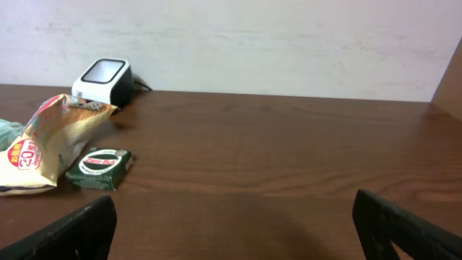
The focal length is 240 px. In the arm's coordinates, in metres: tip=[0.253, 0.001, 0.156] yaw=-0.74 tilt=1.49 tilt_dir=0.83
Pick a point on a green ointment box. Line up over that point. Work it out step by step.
Green ointment box: at (98, 172)
Going straight down, the gripper lands: below the picture
Error right in the picture ≈ -0.172 m
Error up in the picture ≈ 0.178 m
Picture right, in the arm's axes = (cos(yaw), sin(yaw)) = (cos(-0.74), sin(-0.74)) = (0.738, -0.674)
Picture up, in the arm's axes = (-sin(yaw), cos(yaw)) = (0.674, 0.738)
Move = error right * picture right + error up * picture up = -0.172 * (0.738, -0.674) + 0.178 * (0.674, 0.738) = (-0.007, 0.247) m
New position = tip + move = (0.253, 0.001) + (-0.007, 0.247) = (0.246, 0.248) m
Distance to move = sqrt((-0.007)^2 + 0.247^2) = 0.247 m
Lined up to begin with (within 0.02 m)? 0.247 >= 0.02, so no
